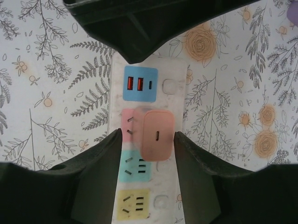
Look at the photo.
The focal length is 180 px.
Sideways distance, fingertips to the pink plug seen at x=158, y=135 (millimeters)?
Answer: Right 9 millimetres
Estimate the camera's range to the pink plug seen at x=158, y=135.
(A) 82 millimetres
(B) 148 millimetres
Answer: B
